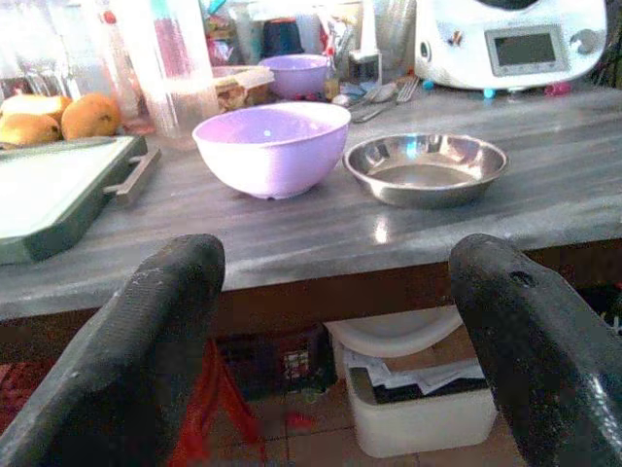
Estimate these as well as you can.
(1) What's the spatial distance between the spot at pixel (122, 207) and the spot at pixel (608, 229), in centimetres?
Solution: approx. 40.8cm
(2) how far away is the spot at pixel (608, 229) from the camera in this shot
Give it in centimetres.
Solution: approx. 28.5cm
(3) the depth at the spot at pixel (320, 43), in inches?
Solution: approx. 32.1in
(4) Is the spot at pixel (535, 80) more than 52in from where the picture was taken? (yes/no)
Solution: no
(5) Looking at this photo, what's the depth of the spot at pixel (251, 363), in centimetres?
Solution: approx. 96.3cm
